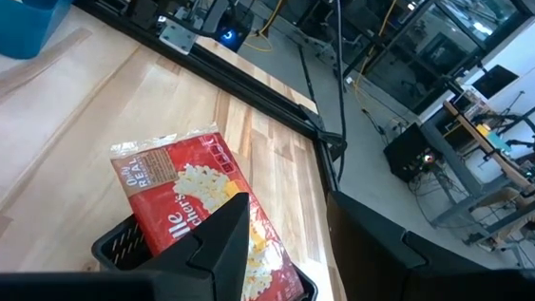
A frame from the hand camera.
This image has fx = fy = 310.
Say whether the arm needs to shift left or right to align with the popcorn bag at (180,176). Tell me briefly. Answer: It's left for the popcorn bag at (180,176).
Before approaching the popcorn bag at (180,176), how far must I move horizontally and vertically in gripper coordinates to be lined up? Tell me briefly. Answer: It's 7.8 centimetres left and 4.1 centimetres down.
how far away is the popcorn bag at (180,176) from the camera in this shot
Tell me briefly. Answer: Somewhere near 23.8 centimetres.
